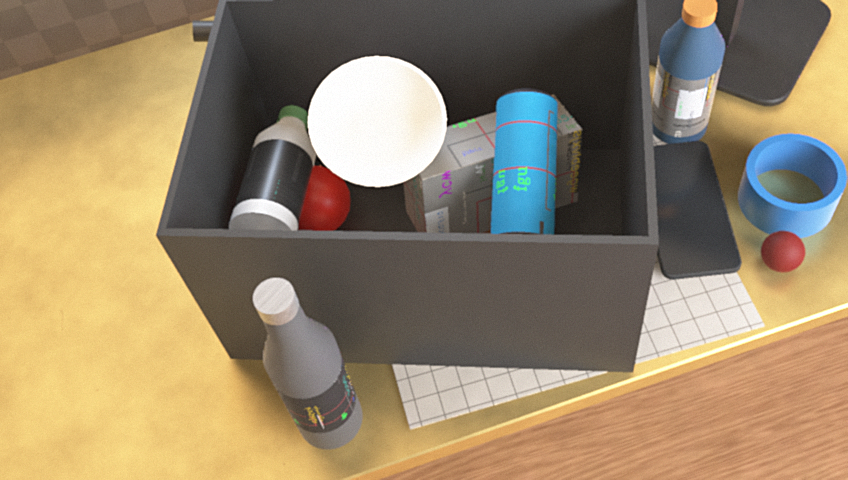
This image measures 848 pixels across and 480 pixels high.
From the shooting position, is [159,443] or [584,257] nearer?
[584,257]

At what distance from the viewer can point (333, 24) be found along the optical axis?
0.90 metres

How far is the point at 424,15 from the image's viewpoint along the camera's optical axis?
882 millimetres

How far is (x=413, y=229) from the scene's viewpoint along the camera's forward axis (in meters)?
0.99

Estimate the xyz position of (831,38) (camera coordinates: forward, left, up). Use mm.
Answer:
(1083, -452, 223)

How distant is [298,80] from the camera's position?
97.1 centimetres

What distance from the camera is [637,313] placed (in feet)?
2.61

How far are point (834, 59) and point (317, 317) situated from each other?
0.64 m

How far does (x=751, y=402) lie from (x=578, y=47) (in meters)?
1.07

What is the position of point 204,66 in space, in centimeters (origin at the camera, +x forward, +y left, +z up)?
(84.5, 19.0, 15.0)

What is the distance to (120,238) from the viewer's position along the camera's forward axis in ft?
3.38

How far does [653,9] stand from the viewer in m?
1.12

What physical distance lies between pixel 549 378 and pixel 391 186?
270 mm

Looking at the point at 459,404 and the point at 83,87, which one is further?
the point at 83,87

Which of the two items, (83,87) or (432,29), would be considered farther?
(83,87)

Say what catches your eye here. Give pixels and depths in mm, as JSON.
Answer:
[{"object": "bowl", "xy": [377, 121], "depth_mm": 862}]

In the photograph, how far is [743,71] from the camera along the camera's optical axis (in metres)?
1.06

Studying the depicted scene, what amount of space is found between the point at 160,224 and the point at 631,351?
1.355 feet
